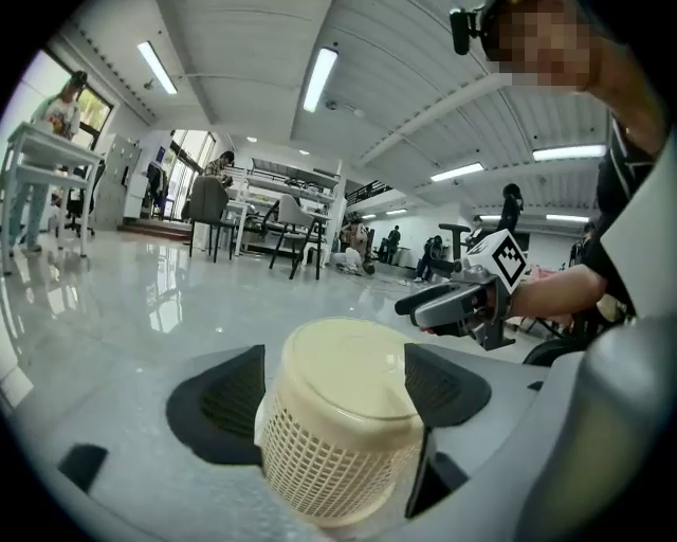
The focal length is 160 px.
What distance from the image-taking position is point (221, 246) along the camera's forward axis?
8.821 feet

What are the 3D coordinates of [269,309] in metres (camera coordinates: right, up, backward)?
(-0.354, -0.204, -0.769)

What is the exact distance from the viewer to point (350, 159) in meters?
3.61

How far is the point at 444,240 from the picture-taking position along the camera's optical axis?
4616mm

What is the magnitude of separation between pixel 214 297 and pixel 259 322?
13.17 inches

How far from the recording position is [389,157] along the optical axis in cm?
332.5

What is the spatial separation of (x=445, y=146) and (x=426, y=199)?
2446mm

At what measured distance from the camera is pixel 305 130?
288.3 cm

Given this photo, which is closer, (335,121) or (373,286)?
(373,286)

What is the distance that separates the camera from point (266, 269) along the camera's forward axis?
169.0 cm

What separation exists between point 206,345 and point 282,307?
1.530ft

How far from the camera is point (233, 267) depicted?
144.0 cm

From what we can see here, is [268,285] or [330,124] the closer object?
[268,285]

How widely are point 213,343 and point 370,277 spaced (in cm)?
257.8

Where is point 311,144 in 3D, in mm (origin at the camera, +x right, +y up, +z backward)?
(-652, 3034, -3275)

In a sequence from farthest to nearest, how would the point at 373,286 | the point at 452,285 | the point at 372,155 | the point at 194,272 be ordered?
the point at 372,155
the point at 373,286
the point at 194,272
the point at 452,285

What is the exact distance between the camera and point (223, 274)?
1121 mm
